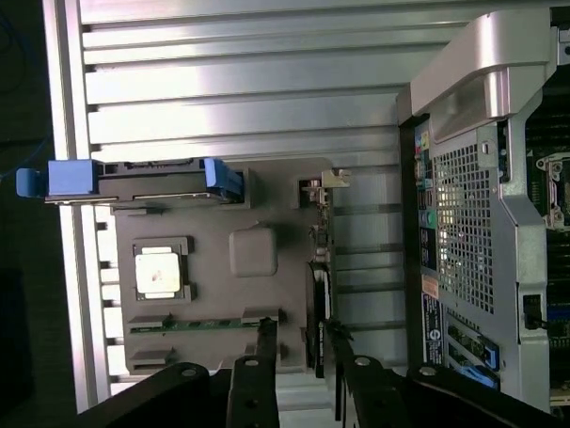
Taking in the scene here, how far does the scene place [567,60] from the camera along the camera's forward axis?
0.683 feet

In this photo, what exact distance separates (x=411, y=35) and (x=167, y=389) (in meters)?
0.39

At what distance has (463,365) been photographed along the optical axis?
0.30 m

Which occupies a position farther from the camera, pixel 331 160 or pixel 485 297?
pixel 331 160

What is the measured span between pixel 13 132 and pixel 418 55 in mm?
1393

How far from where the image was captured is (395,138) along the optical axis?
37.3cm

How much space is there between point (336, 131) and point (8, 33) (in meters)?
1.44

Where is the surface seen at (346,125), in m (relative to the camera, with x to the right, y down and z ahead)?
(0.062, -0.089, 0.373)

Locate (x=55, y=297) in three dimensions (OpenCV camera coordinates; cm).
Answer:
(-79.3, 28.9, 125.9)

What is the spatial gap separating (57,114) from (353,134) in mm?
301

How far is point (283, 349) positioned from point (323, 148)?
0.21 metres

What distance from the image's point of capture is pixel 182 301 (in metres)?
0.36

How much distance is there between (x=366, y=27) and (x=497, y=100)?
0.20m

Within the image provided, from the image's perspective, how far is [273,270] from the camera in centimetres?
23.1

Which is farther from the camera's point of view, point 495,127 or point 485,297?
point 485,297

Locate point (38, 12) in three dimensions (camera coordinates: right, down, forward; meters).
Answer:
(-0.839, -0.684, 1.260)

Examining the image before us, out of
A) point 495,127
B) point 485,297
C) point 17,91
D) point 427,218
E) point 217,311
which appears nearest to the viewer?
point 495,127

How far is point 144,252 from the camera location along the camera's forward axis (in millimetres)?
356

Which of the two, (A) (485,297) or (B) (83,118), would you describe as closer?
(A) (485,297)

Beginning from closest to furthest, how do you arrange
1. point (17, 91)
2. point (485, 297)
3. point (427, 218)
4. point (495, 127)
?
point (495, 127) → point (485, 297) → point (427, 218) → point (17, 91)

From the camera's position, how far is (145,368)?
35.0cm

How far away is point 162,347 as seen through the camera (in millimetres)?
368

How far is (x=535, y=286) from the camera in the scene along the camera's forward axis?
20.6cm
